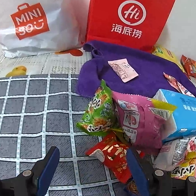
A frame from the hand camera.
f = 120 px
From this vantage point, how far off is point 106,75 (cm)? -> ~27.9cm
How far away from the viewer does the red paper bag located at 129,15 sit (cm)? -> ~29.1cm
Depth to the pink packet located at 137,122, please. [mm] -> ~146mm
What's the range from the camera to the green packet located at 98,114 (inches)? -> ~6.2in
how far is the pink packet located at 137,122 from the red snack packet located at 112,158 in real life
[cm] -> ~5.5cm
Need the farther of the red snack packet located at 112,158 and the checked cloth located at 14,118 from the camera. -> the checked cloth
